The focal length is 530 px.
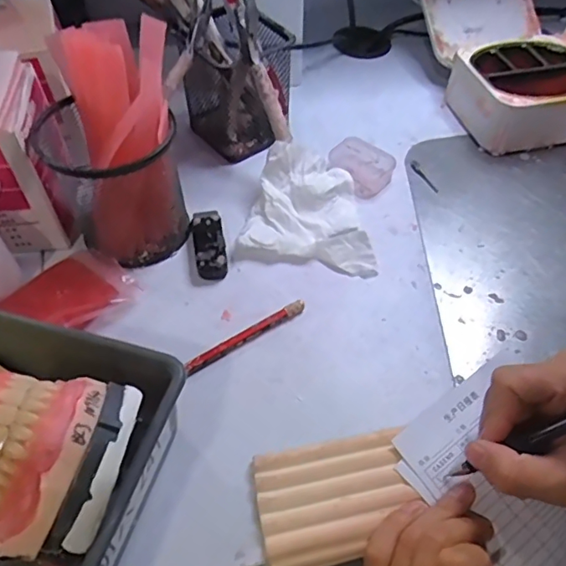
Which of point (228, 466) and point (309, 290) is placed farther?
point (309, 290)

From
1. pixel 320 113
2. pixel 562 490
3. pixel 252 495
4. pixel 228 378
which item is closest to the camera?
pixel 562 490

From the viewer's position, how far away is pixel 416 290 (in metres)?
0.401

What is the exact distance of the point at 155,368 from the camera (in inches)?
11.59

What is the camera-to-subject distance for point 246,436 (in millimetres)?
331

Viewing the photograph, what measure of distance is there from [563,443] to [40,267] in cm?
37.7

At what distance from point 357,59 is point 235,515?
0.518 metres

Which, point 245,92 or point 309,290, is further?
point 245,92

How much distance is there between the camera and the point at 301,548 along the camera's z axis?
287 millimetres

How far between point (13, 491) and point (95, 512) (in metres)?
0.032

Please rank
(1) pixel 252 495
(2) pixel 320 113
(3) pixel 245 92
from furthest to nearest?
(2) pixel 320 113, (3) pixel 245 92, (1) pixel 252 495

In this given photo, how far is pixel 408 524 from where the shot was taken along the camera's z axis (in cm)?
28.0

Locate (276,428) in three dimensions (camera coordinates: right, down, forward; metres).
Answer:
(-0.004, 0.092, 0.334)

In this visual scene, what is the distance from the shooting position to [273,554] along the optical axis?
284 millimetres

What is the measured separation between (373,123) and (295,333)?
0.273 meters

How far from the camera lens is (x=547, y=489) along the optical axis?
0.257m

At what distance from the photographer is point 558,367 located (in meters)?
0.263

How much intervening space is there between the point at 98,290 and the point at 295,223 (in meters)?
0.159

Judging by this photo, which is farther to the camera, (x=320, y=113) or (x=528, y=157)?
(x=320, y=113)

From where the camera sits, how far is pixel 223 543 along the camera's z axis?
0.961 ft

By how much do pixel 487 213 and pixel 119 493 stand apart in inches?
14.18

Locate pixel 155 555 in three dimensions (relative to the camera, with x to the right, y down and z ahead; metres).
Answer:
(-0.070, 0.150, 0.291)

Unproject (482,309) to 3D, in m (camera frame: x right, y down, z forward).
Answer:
(0.150, 0.020, 0.387)
